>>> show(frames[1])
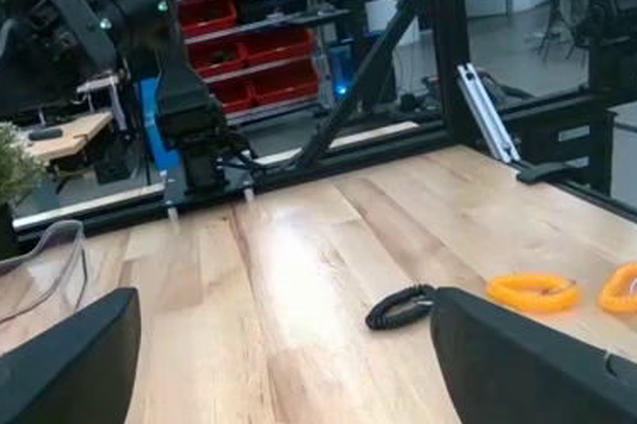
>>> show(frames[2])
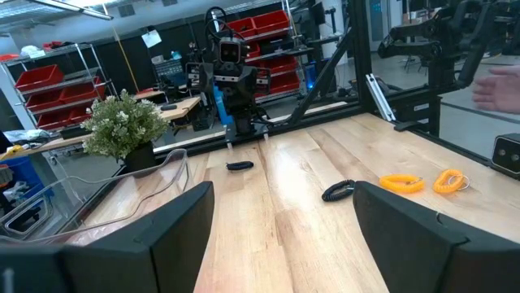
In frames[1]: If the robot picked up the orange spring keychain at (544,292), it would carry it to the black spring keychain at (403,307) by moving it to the left in the frame.
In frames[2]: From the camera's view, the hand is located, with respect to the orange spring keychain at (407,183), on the left.
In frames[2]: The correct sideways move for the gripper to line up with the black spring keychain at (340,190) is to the right.
